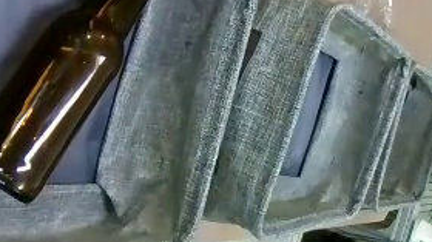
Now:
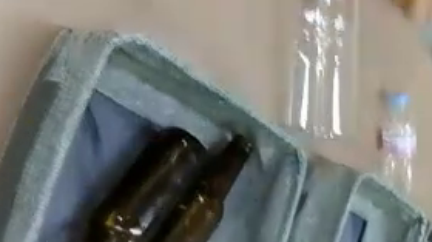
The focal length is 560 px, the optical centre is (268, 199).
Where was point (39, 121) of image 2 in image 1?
out of view
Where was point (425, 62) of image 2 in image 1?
out of view
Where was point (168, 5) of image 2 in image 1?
out of view
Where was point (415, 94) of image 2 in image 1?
out of view
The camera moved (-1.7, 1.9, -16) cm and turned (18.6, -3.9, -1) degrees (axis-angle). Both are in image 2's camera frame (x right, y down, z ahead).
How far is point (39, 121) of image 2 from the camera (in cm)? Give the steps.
Match in image 1: out of view, so can't triangulate
Depth by eye ~ 37.4 cm
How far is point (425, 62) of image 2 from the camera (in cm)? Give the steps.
Match in image 1: out of view, so can't triangulate
Depth by eye ~ 98.9 cm
